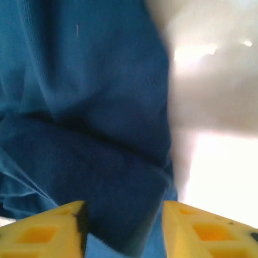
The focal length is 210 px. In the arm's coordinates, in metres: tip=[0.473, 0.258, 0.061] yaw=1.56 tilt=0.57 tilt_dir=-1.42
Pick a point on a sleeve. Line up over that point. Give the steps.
Sleeve: at (113, 183)
Going straight down, the gripper lands at: (140, 190)
Gap right in the picture ≈ -0.014 m
Gap up in the picture ≈ 0.002 m
Picture right, in the arm's axes = (cos(yaw), sin(yaw)) = (cos(1.56), sin(1.56)) = (0.011, 1.000)
Picture up, in the arm's axes = (-sin(yaw), cos(yaw)) = (-1.000, 0.011)
Move = gap right × picture right + gap up × picture up = -0.014 × (0.011, 1.000) + 0.002 × (-1.000, 0.011) = (-0.002, -0.014) m
Goal = tip + move = (0.473, 0.258) + (-0.002, -0.014) = (0.471, 0.244) m
Distance to move = √((-0.002)² + (-0.014)²) = 0.014 m
Already lined up (within 0.02 m)? 0.014 < 0.02, so yes
